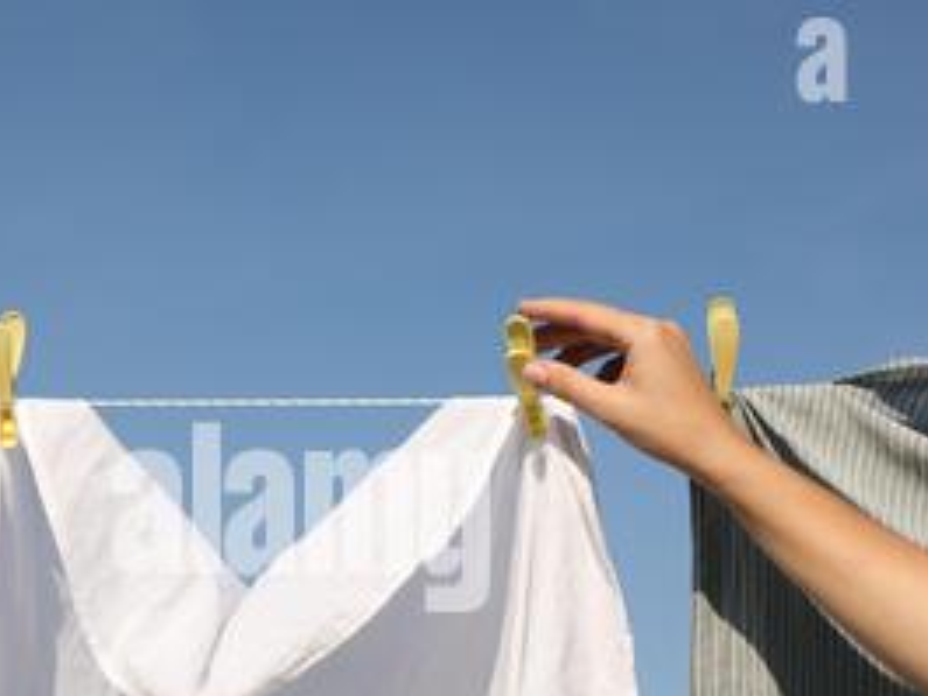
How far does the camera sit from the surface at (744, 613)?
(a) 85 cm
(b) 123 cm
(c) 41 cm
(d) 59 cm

(b)

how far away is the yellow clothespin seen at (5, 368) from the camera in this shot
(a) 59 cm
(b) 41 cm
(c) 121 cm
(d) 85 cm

(c)

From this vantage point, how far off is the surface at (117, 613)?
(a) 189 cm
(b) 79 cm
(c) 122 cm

(c)

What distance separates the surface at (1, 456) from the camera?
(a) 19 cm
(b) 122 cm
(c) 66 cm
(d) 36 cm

(b)

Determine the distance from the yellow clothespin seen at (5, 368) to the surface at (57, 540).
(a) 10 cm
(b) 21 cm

(a)

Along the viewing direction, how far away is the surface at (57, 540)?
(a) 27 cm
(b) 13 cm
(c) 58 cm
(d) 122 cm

(d)

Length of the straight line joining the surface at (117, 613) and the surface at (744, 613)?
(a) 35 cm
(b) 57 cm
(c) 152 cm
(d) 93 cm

(a)

